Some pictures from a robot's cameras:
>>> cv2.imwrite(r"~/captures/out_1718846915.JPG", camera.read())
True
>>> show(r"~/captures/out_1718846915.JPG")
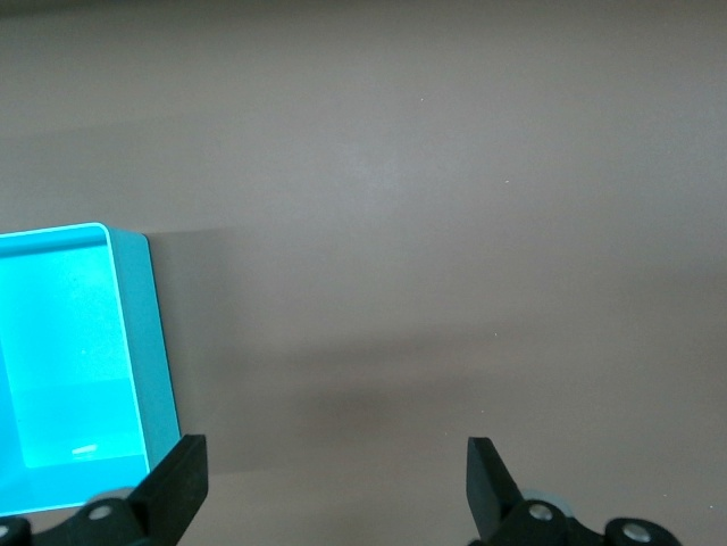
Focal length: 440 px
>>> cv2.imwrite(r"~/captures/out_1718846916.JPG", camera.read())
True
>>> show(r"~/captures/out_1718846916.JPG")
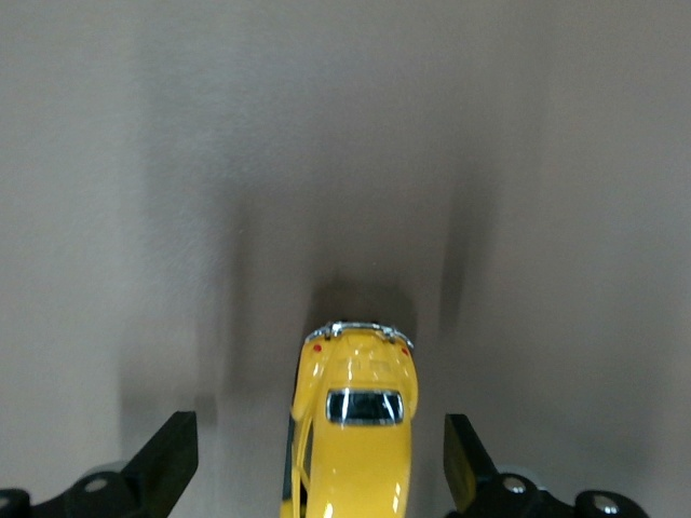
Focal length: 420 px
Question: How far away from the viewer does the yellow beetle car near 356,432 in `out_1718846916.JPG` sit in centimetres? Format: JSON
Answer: {"value_cm": 12.4}

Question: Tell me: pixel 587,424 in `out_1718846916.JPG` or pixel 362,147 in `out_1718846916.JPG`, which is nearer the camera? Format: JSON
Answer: {"value": "pixel 362,147 in `out_1718846916.JPG`"}

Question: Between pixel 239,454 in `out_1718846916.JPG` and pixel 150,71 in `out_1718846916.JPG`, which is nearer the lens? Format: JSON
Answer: {"value": "pixel 150,71 in `out_1718846916.JPG`"}

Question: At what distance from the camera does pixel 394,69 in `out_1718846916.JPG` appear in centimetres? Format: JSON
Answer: {"value_cm": 14.7}

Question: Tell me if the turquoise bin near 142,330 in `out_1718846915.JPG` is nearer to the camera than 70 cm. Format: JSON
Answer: {"value": true}

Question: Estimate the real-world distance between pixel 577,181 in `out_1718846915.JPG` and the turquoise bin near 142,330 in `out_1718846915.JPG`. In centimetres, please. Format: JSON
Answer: {"value_cm": 57.4}

